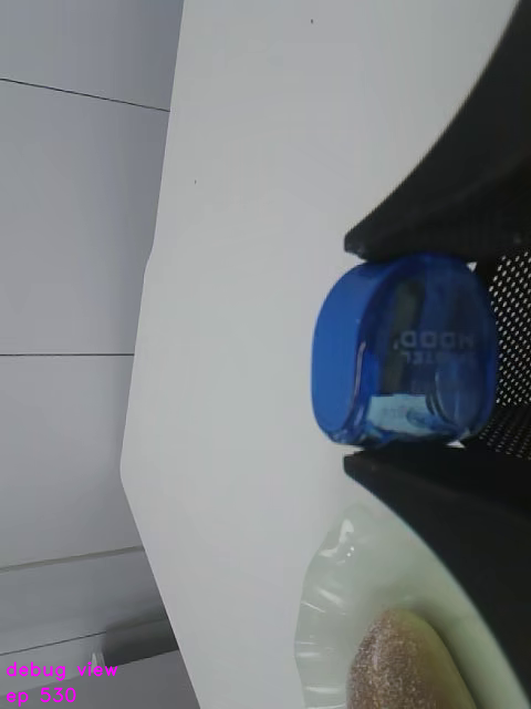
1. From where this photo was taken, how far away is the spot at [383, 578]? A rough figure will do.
The camera is 0.33 m from the spot at [383, 578].
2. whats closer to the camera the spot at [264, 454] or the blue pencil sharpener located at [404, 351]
the blue pencil sharpener located at [404, 351]
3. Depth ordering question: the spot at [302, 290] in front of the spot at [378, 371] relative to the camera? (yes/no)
no
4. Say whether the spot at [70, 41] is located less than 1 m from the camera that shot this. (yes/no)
yes
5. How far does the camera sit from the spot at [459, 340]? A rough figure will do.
0.11 m.
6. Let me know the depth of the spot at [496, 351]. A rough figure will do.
Roughly 0.11 m.
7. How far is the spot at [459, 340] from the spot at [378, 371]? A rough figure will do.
About 0.02 m.
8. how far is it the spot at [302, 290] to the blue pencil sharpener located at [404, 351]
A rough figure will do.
Somewhere around 0.35 m.
